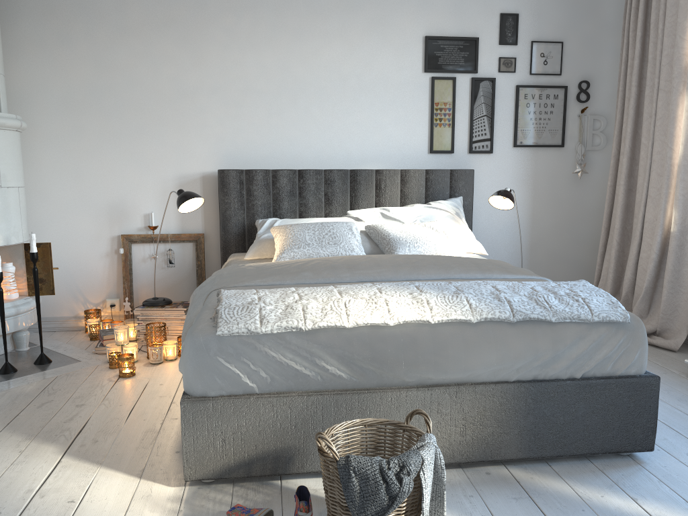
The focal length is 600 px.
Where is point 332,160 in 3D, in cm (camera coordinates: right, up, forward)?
(-8, 73, 400)

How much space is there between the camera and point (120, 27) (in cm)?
371

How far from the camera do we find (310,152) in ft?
13.0

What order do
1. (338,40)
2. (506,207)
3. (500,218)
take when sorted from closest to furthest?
(506,207) < (338,40) < (500,218)

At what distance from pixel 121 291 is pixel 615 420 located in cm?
309

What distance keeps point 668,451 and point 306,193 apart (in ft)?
8.13

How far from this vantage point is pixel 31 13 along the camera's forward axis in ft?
11.9

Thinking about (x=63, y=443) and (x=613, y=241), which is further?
(x=613, y=241)

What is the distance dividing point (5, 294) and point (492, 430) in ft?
9.17

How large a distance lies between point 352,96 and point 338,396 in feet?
8.34

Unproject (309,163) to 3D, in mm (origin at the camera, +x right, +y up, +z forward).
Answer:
(-231, 704, 3983)

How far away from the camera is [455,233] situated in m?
3.69

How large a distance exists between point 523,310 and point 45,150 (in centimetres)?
317

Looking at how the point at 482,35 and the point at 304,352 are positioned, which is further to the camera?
the point at 482,35

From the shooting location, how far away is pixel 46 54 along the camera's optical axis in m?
3.68

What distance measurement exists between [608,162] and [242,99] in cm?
259

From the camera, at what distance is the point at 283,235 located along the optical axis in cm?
327

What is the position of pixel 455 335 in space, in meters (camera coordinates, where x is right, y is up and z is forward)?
(0.37, -0.22, 1.97)

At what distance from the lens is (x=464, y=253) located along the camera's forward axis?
11.2ft

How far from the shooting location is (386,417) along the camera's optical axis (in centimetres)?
198

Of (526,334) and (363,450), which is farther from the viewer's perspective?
(526,334)

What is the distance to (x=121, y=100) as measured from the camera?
3775mm

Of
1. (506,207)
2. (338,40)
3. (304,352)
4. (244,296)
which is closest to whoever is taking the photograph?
(304,352)
